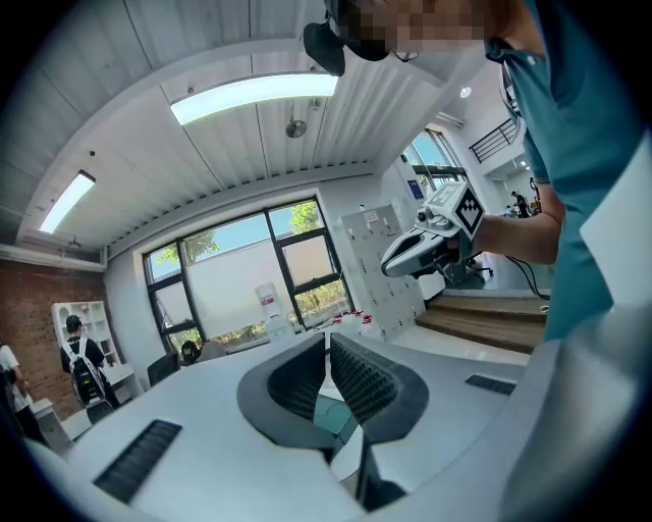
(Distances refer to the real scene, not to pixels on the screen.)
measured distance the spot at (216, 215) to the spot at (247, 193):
75 cm
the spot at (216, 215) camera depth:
256 cm
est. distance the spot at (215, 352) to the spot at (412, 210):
511 cm
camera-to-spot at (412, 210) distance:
343 cm
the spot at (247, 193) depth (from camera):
262 cm
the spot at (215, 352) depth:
208 cm
